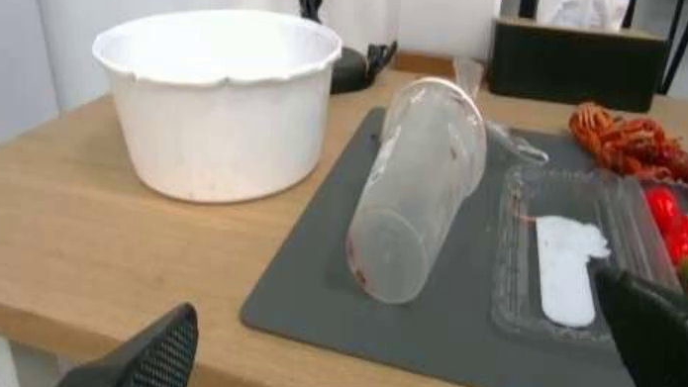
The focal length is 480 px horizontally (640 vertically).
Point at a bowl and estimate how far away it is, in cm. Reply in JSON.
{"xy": [220, 90], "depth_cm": 36.8}
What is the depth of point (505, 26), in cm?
67.2
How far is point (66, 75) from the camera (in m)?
1.041
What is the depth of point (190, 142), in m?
0.392
